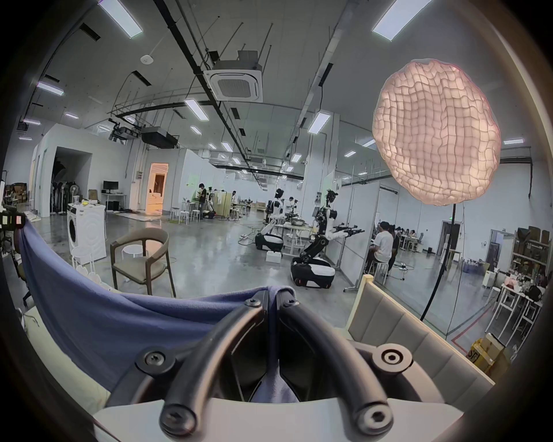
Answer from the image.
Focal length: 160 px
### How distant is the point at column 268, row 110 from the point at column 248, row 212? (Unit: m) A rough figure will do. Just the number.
4.4

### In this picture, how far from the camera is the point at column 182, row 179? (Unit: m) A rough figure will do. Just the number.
6.0

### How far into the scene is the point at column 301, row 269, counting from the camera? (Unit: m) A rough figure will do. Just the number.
2.4

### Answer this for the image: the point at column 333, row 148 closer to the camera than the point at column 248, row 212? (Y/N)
Y

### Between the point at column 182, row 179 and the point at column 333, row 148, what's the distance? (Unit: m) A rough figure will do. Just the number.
6.1

